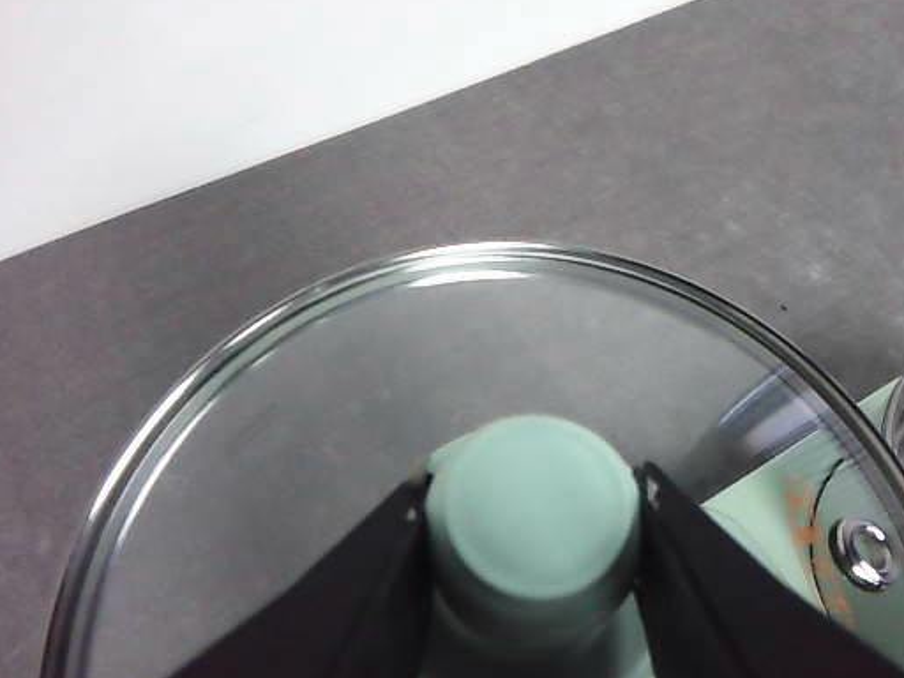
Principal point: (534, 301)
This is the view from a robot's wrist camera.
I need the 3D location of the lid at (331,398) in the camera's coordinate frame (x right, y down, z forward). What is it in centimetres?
(-4.2, 2.0, 16.6)
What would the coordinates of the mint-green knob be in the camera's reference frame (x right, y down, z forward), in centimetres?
(-0.1, 2.7, 10.8)
